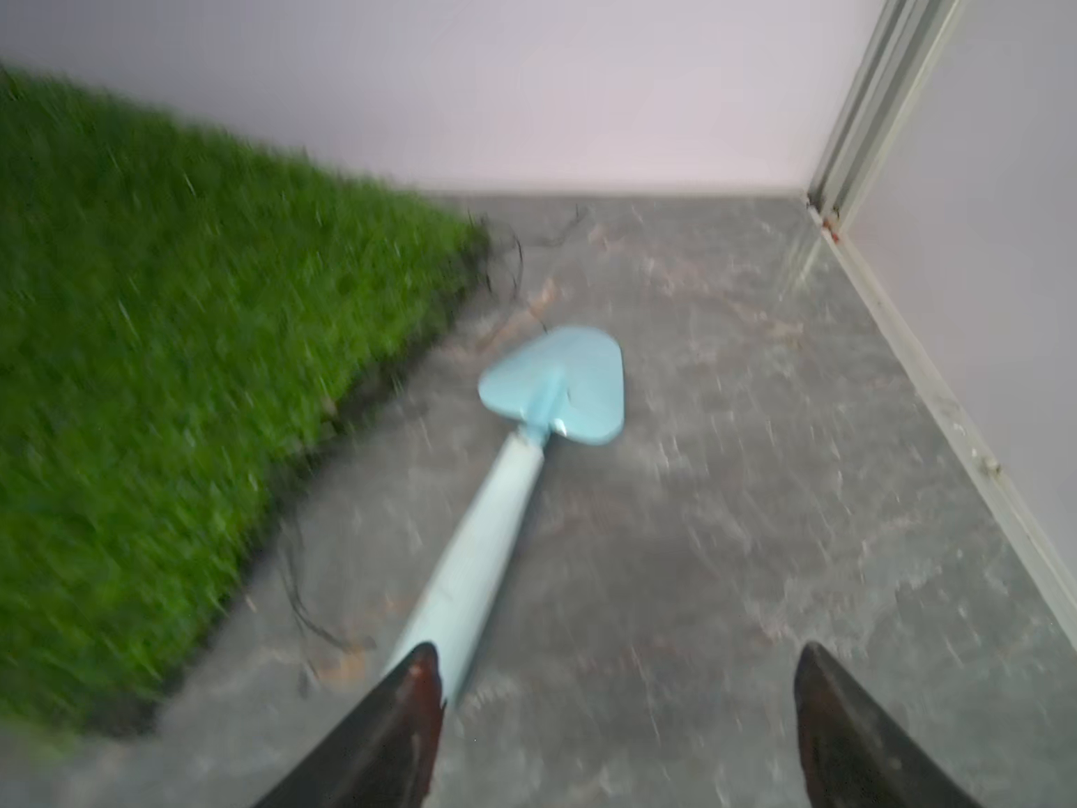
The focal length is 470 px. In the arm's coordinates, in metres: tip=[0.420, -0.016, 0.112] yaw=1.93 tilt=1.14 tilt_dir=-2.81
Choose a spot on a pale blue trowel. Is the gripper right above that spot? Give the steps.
Pale blue trowel: at (555, 387)
Going straight down, the gripper lands at: (591, 739)
Gap right in the image ≈ -0.024 m
Gap up in the image ≈ 0.133 m
Image right, in the arm's axes = (cos(yaw), sin(yaw)) = (cos(1.93), sin(1.93)) = (-0.352, 0.936)
Image up, in the arm's axes = (-sin(yaw), cos(yaw)) = (-0.936, -0.352)
Move = gap right × image right + gap up × image up = -0.024 × (-0.352, 0.936) + 0.133 × (-0.936, -0.352) = (-0.116, -0.069) m
Target = tip + move = (0.420, -0.016) + (-0.116, -0.069) = (0.304, -0.085) m
Distance to move = √((-0.116)² + (-0.069)²) = 0.135 m
Lined up (within 0.02 m)? 0.135 ≥ 0.02, so no
